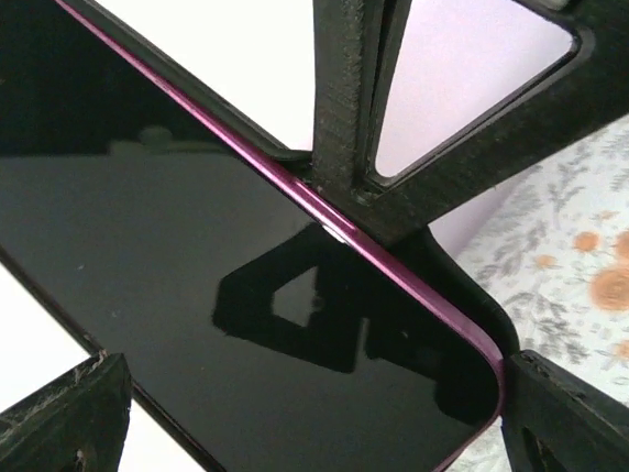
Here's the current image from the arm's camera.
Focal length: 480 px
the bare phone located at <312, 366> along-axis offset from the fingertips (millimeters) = 14
